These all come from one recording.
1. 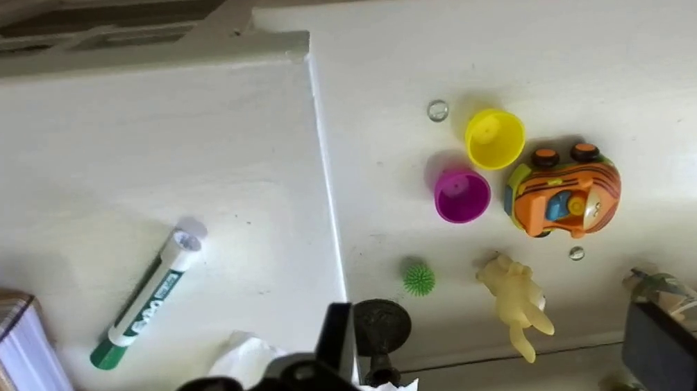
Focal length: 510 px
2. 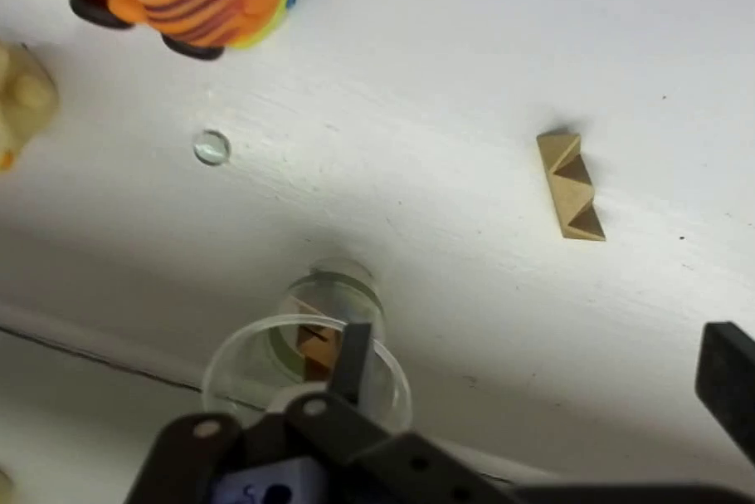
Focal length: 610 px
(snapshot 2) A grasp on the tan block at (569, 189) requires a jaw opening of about 2.3cm.
